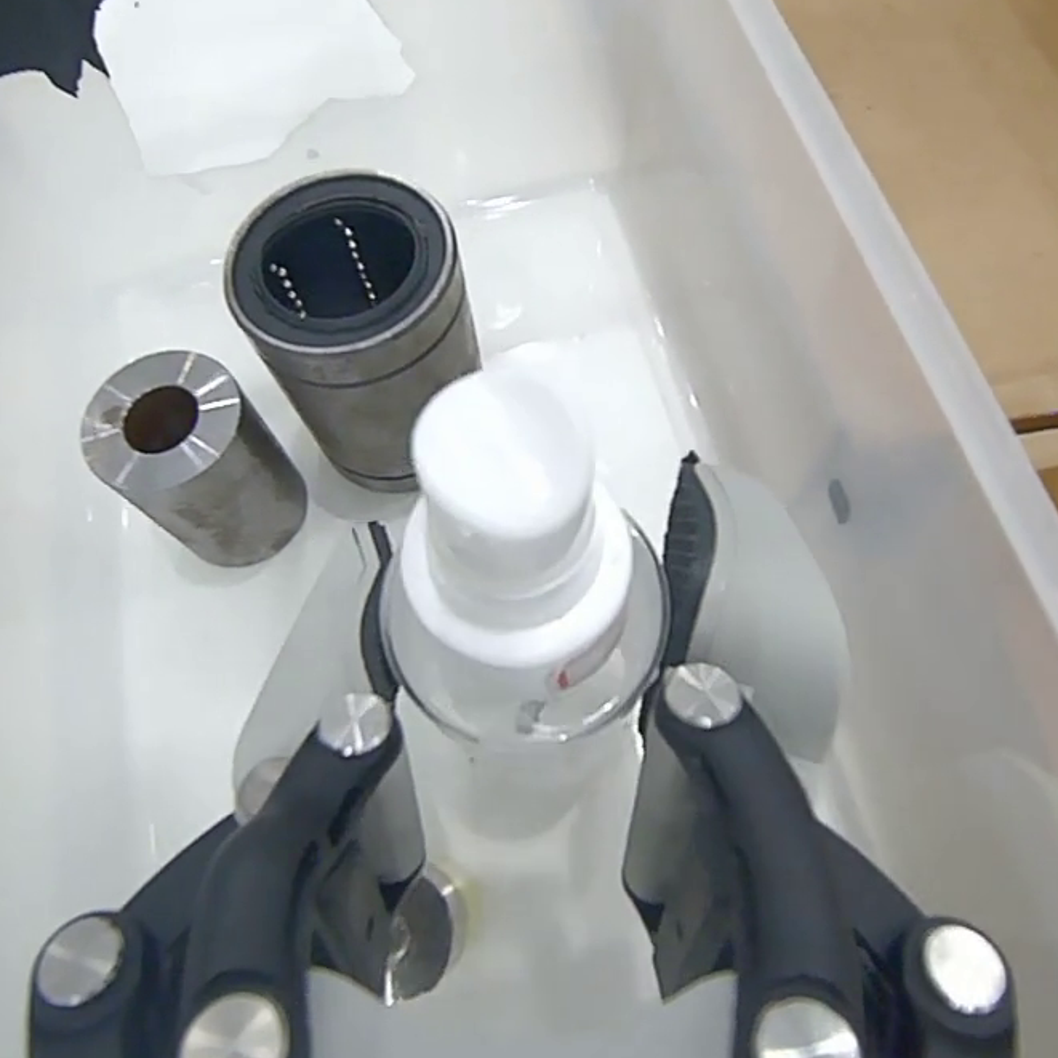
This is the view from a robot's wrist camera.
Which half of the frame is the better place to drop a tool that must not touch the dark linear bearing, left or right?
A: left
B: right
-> B
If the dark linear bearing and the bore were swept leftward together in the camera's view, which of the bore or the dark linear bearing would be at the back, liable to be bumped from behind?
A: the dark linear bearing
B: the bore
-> A
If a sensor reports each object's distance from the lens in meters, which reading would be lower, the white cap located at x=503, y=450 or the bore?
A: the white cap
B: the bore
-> A
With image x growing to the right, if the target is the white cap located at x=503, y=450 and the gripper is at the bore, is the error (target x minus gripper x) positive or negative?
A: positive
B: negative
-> A
